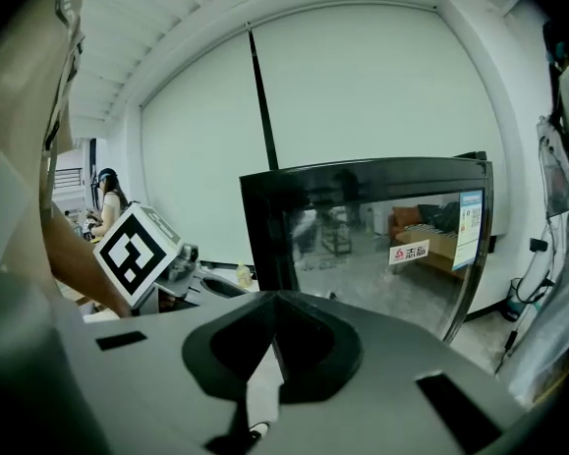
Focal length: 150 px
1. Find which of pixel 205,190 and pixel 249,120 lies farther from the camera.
pixel 205,190
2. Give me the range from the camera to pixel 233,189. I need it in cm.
102.2
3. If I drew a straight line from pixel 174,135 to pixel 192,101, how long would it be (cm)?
36.7
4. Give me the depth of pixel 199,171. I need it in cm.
107.1
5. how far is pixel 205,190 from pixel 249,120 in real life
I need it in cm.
64.0
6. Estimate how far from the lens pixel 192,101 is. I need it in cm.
93.1
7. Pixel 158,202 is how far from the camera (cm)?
135.6
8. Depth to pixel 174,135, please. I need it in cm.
107.0
